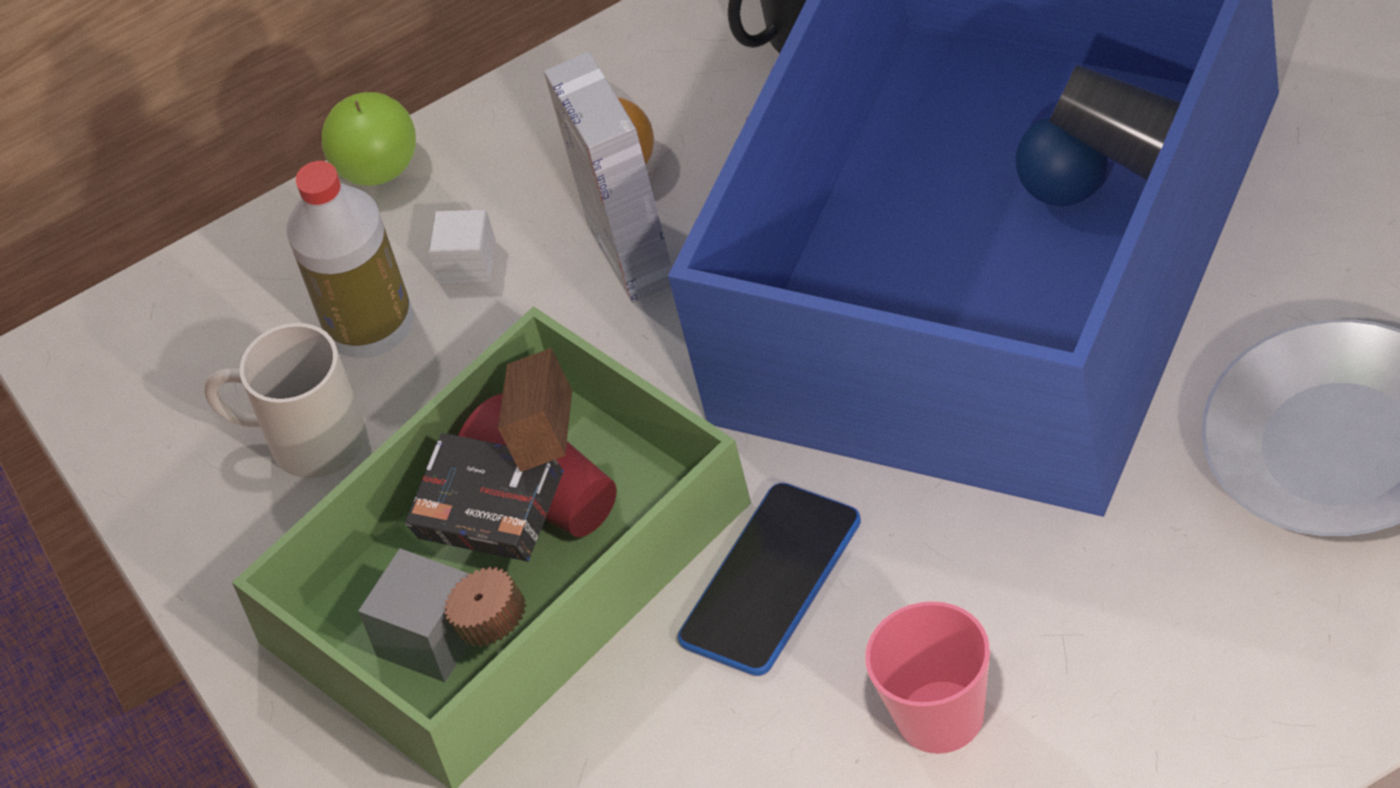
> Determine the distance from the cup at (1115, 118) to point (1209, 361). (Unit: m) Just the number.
0.19
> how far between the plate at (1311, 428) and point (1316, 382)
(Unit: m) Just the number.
0.04
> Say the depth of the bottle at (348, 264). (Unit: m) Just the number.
2.93
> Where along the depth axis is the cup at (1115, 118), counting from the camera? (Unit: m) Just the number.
2.90
